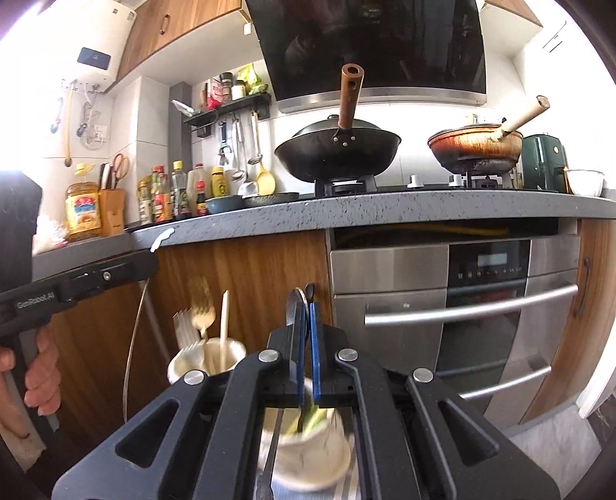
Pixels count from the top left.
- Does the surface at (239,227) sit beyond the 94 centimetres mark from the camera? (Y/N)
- N
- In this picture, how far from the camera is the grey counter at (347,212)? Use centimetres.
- 33.5 centimetres
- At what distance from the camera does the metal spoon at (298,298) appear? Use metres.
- 0.128 metres
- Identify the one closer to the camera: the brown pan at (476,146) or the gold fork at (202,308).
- the gold fork
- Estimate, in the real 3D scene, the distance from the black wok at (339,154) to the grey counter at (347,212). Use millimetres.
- 233 millimetres
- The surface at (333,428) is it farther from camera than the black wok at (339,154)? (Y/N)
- N
